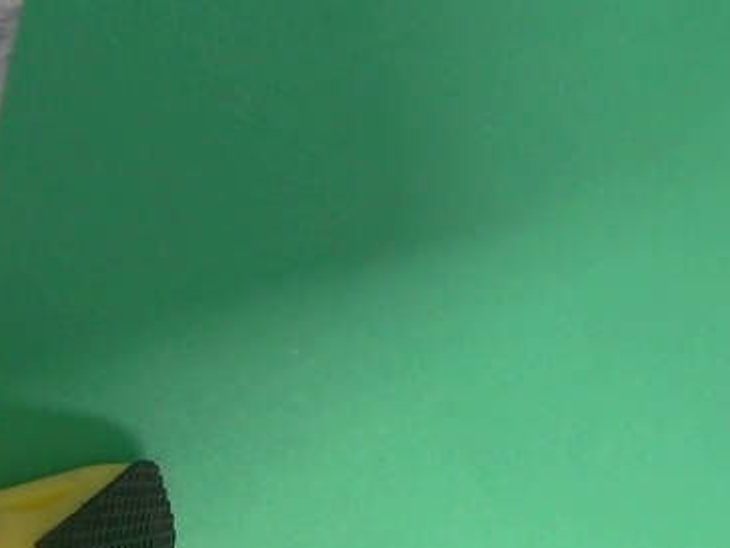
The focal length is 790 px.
Operator: Out of the spot at (319, 386) and the spot at (586, 400), which one is the farther away? Tell me briefly.
Robot: The spot at (586, 400), by depth.
Operator: How far is the spot at (474, 536) from me, looking through this camera (centimetres)? Tell me briefly.
Robot: Roughly 14 cm.
Operator: What's the camera depth reading for the paper at (420, 229) (centimetres)? Tell me briefly.
Robot: Around 11 cm.
Operator: Please identify which of the spot at (231, 538) and the spot at (151, 117) is nearest the camera. Tell me briefly.
Robot: the spot at (151, 117)
Operator: Judging from the image, how far is the paper at (420, 229) from the spot at (151, 117) (centimetres)? Tell me briefly.
Robot: About 4 cm, straight-line.
Operator: Which of the spot at (25, 536) or the spot at (353, 117) is the shorter distance from the camera? Tell me briefly.
Robot: The spot at (25, 536) is in front.
